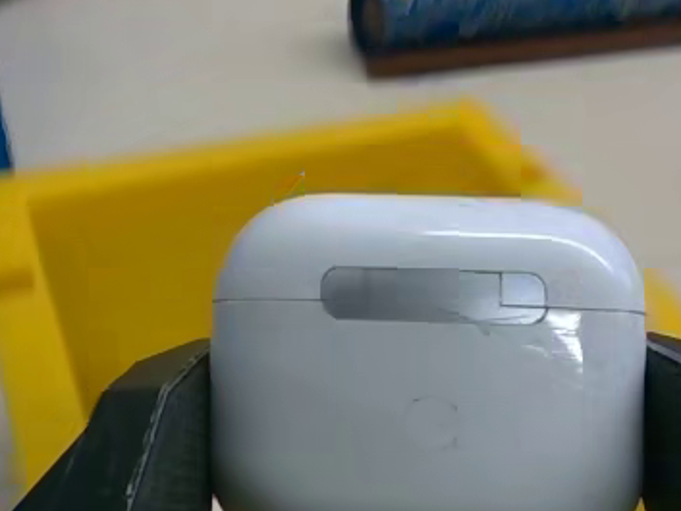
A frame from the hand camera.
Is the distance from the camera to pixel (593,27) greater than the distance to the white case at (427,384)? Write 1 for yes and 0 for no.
1
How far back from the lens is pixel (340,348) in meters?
Roughly 0.085 m.
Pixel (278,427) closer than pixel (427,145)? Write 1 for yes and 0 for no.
1
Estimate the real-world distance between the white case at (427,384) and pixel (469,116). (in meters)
Estimated: 0.133 m.
